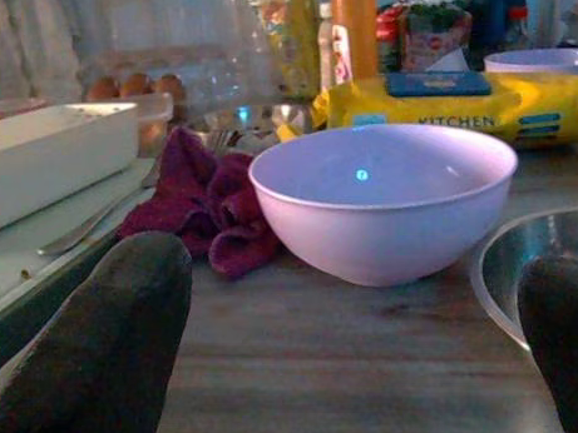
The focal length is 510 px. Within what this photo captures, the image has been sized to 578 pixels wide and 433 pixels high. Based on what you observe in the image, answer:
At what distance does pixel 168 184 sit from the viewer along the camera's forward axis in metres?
0.33

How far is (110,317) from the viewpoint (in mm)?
70

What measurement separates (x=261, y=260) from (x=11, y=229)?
0.16m

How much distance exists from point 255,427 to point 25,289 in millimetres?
143

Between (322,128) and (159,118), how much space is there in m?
0.18

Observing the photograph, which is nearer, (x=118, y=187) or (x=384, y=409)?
(x=384, y=409)

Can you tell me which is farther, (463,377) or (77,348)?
(463,377)

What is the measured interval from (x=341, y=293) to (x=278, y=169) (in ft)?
0.27

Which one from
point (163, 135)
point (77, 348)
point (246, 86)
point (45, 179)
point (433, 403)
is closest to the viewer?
point (77, 348)

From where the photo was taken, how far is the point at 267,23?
0.68 meters

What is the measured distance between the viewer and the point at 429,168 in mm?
302

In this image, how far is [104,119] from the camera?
39.8 cm

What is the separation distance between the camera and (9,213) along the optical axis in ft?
1.08

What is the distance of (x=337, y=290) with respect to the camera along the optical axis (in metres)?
0.26

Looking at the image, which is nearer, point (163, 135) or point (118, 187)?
point (118, 187)

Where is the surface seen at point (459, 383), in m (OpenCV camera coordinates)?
(0.065, 0.063, 0.185)

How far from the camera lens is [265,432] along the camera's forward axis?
0.18 m

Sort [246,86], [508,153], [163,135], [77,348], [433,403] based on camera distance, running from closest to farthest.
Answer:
[77,348]
[433,403]
[508,153]
[163,135]
[246,86]

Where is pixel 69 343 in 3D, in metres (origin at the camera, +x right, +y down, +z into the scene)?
(-0.027, 0.016, 0.065)

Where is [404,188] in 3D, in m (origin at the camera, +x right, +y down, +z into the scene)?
(0.071, -0.017, 0.304)

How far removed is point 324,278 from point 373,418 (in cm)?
10.2

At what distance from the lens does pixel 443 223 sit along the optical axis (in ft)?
0.69

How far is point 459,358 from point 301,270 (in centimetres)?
10.6
